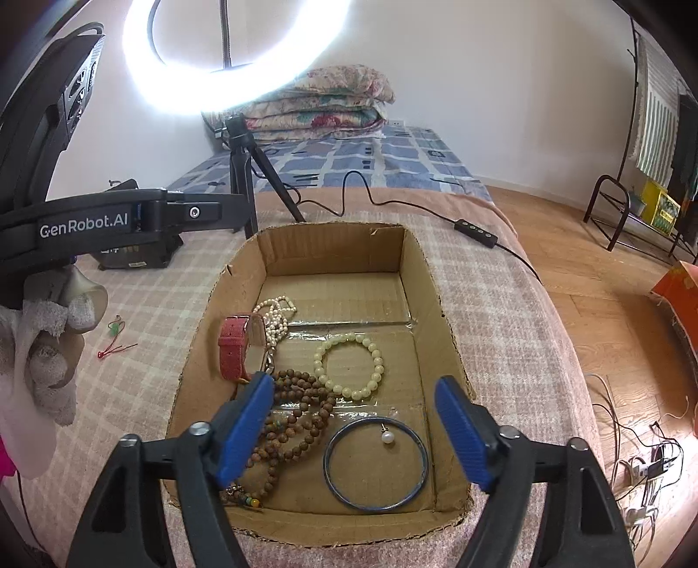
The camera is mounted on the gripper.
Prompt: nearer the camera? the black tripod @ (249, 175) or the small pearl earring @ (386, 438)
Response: The small pearl earring.

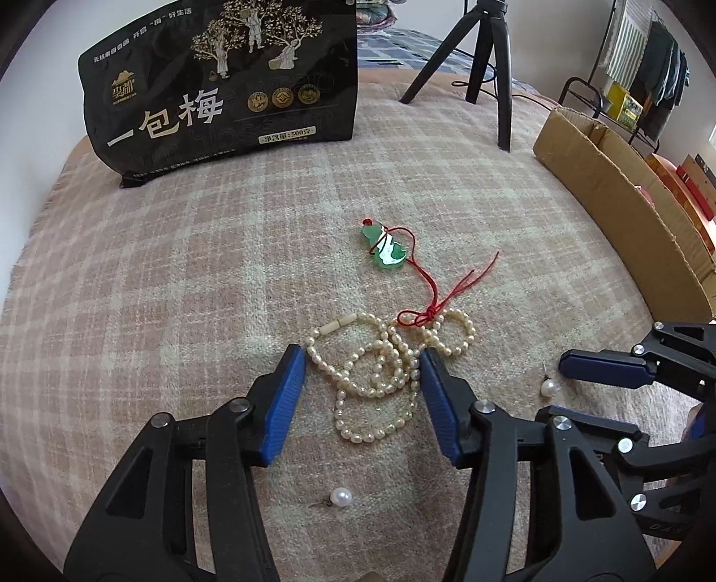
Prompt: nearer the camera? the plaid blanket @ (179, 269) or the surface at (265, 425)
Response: The surface at (265, 425).

